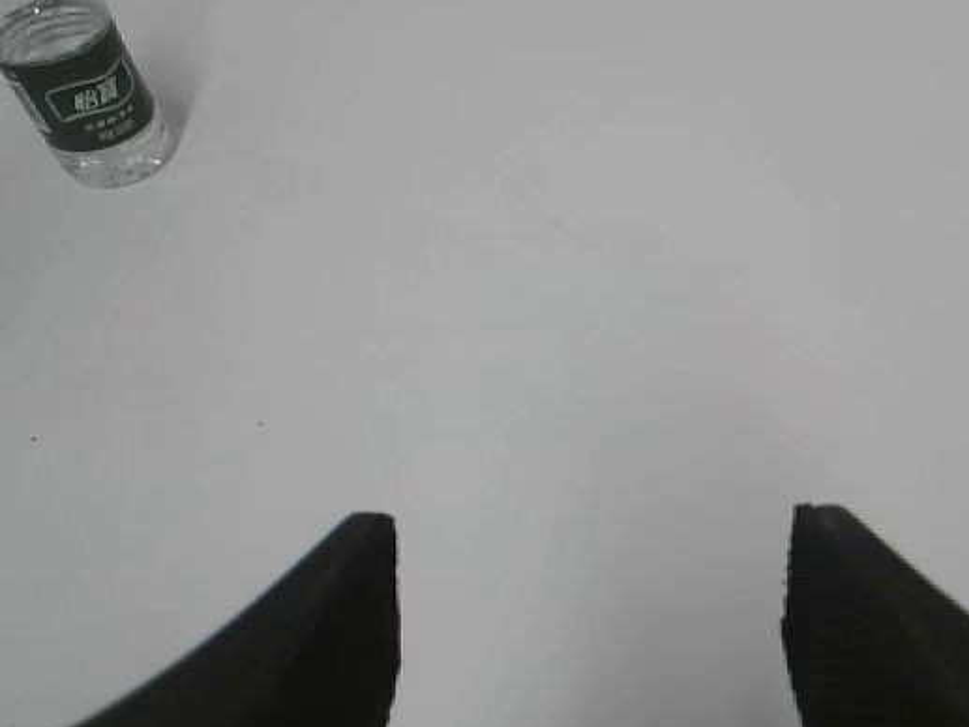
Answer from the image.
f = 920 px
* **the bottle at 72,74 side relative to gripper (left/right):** left
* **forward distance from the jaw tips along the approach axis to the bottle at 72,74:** 0.35 meters
